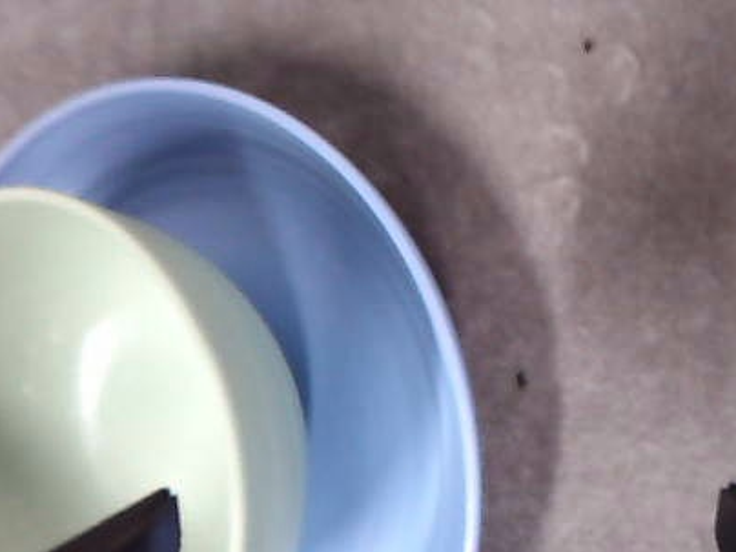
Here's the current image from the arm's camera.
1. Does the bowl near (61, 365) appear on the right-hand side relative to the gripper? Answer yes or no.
No.
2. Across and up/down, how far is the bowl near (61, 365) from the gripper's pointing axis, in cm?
left by 11.6 / down by 3.1
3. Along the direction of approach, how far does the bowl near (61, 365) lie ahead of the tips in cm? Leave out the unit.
12.2
